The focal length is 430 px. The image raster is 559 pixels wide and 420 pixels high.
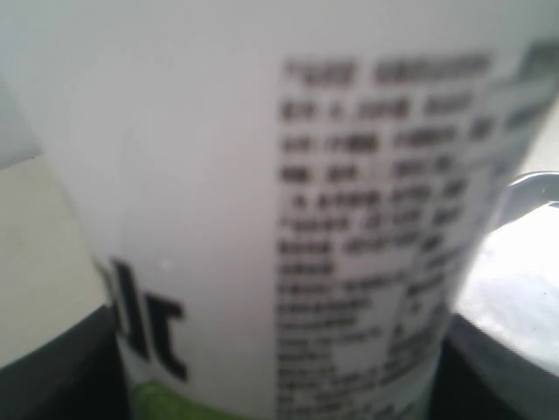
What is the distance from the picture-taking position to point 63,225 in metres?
0.227

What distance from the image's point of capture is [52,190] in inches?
10.13

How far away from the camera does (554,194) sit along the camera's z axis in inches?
9.67

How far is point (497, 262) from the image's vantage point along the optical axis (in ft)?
0.654

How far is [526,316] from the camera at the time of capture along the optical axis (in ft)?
0.565

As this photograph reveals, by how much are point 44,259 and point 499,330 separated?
0.199m

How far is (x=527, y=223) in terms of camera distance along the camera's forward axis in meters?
0.226

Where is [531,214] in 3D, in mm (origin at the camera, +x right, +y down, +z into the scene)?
(136, 13, 232)

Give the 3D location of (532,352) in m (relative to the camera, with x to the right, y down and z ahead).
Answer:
(0.092, 0.059, 0.158)

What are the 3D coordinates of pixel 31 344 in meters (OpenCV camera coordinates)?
(-0.092, 0.057, 0.162)

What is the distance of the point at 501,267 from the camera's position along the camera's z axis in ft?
0.647

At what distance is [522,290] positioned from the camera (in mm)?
185

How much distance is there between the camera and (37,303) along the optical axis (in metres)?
0.180
